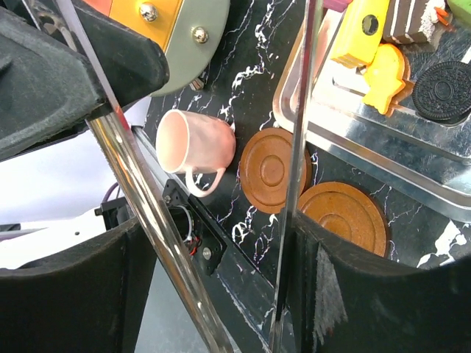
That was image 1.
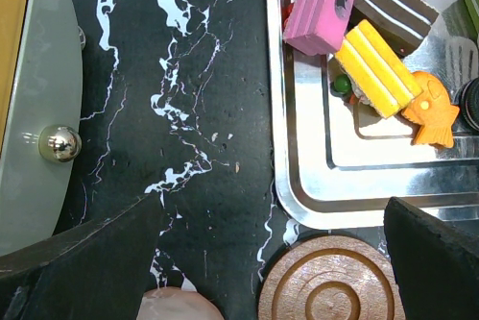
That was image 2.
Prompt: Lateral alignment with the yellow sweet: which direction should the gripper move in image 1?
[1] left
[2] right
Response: [2] right

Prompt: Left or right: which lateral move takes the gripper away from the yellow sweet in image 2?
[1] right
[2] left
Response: [2] left

